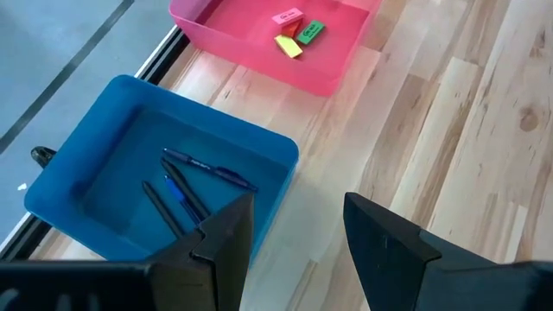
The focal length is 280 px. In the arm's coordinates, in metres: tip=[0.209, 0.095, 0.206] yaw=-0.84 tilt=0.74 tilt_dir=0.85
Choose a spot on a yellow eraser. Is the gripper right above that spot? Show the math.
Yellow eraser: pixel (287, 43)
Going straight down, the gripper lands at: (310, 248)
Error right in the picture: about -0.020 m
Error up in the picture: about 0.289 m
Picture right, in the arm's axes = (cos(yaw), sin(yaw)) = (cos(-0.84), sin(-0.84)) = (0.667, -0.745)
Picture up, in the arm's axes = (-sin(yaw), cos(yaw)) = (0.745, 0.667)
Move = error right * picture right + error up * picture up = -0.020 * (0.667, -0.745) + 0.289 * (0.745, 0.667) = (0.202, 0.208) m
New position = tip + move = (0.209, 0.095) + (0.202, 0.208) = (0.411, 0.303) m
Length of the move = sqrt(0.202^2 + 0.208^2) = 0.290 m
Lined up (within 0.02 m)? 0.290 >= 0.02, so no
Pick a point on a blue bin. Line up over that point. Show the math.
Blue bin: pixel (87, 198)
Going straight down, the gripper lands at: (310, 248)
Error right in the picture: about -0.286 m
Error up in the picture: about 0.066 m
Picture right, in the arm's axes = (cos(yaw), sin(yaw)) = (cos(-0.84), sin(-0.84)) = (0.667, -0.745)
Picture up, in the arm's axes = (-sin(yaw), cos(yaw)) = (0.745, 0.667)
Move = error right * picture right + error up * picture up = -0.286 * (0.667, -0.745) + 0.066 * (0.745, 0.667) = (-0.142, 0.257) m
New position = tip + move = (0.209, 0.095) + (-0.142, 0.257) = (0.067, 0.352) m
Length of the move = sqrt((-0.142)^2 + 0.257^2) = 0.294 m
Lined up already (within 0.02 m)? 0.294 >= 0.02, so no
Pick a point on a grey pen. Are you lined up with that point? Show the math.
Grey pen: pixel (231, 176)
Going straight down, the gripper lands at: (310, 248)
Error right in the picture: about -0.095 m
Error up in the picture: about 0.088 m
Picture right, in the arm's axes = (cos(yaw), sin(yaw)) = (cos(-0.84), sin(-0.84)) = (0.667, -0.745)
Picture up, in the arm's axes = (-sin(yaw), cos(yaw)) = (0.745, 0.667)
Move = error right * picture right + error up * picture up = -0.095 * (0.667, -0.745) + 0.088 * (0.745, 0.667) = (0.002, 0.129) m
New position = tip + move = (0.209, 0.095) + (0.002, 0.129) = (0.211, 0.224) m
Length of the move = sqrt(0.002^2 + 0.129^2) = 0.129 m
Lined up (within 0.02 m)? 0.129 >= 0.02, so no
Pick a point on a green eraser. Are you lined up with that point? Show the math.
Green eraser: pixel (312, 30)
Going straight down, the gripper lands at: (310, 248)
Error right in the picture: about 0.018 m
Error up in the picture: about 0.308 m
Picture right, in the arm's axes = (cos(yaw), sin(yaw)) = (cos(-0.84), sin(-0.84)) = (0.667, -0.745)
Picture up, in the arm's axes = (-sin(yaw), cos(yaw)) = (0.745, 0.667)
Move = error right * picture right + error up * picture up = 0.018 * (0.667, -0.745) + 0.308 * (0.745, 0.667) = (0.241, 0.192) m
New position = tip + move = (0.209, 0.095) + (0.241, 0.192) = (0.450, 0.287) m
Length of the move = sqrt(0.241^2 + 0.192^2) = 0.308 m
Lined up (within 0.02 m)? 0.308 >= 0.02, so no
